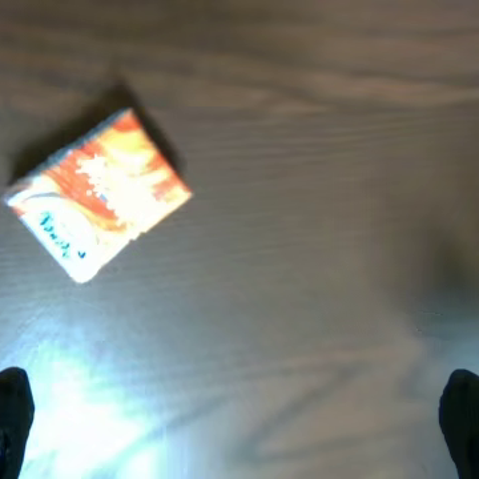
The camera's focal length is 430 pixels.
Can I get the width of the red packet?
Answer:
7.0 cm
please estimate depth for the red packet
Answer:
20.8 cm
